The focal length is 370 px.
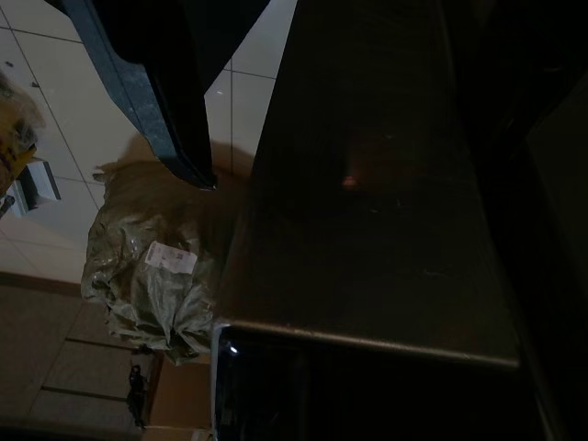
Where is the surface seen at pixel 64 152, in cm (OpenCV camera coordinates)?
(-56.0, -15.3, 91.2)

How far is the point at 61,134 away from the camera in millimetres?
876

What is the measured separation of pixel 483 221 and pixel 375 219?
0.078 ft

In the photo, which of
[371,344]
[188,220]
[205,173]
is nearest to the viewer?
[371,344]

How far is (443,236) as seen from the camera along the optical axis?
0.073 meters

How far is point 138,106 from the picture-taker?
7.3 centimetres

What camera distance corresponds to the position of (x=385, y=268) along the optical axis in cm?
6.7

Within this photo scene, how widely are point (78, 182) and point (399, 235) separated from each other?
1.079 meters

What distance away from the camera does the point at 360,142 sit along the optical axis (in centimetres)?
8.5

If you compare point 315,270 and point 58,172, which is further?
point 58,172

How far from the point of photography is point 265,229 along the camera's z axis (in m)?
0.071

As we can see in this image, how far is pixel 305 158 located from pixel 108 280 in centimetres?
86.9

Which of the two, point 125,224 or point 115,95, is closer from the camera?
point 115,95

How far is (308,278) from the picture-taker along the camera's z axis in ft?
0.218

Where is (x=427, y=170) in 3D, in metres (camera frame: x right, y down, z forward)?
(0.029, -0.010, 0.082)

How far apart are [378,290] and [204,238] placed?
725mm

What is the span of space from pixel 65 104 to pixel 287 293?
3.113 ft

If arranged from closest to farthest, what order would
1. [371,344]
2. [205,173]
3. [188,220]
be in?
[371,344] → [205,173] → [188,220]

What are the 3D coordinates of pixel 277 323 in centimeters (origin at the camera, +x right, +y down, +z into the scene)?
(-0.3, 1.8, 6.3)

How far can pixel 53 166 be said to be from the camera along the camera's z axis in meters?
0.949

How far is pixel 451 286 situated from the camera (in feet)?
0.222

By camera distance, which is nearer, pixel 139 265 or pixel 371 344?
pixel 371 344
